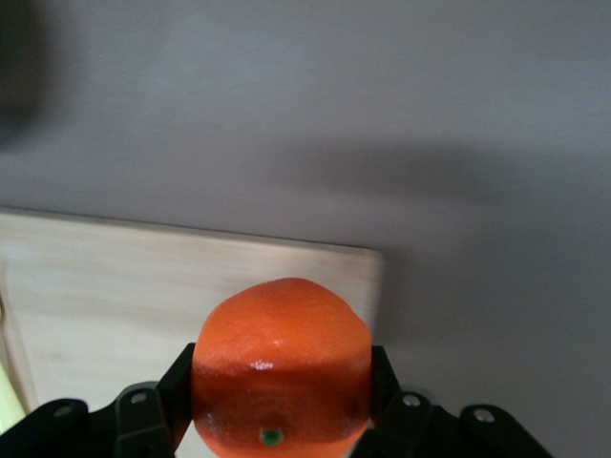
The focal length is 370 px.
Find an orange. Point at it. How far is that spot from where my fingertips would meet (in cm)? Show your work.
Where the fingertips would meet: pixel (285, 372), depth ≈ 16.4 cm
Orange: pixel (281, 372), depth ≈ 12.2 cm
Forward = object depth - fingertip depth = 12.2 - 16.4 = -4.2 cm
Right of the fingertips ≈ 0.1 cm
Down from the fingertips ≈ -1.6 cm
Total distance = √(forward² + right² + down²) = √((-4.2)² + 0.1² + (-1.6)²) = 4.5 cm
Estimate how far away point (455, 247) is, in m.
0.245
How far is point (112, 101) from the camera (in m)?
0.230
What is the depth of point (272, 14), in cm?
21.1
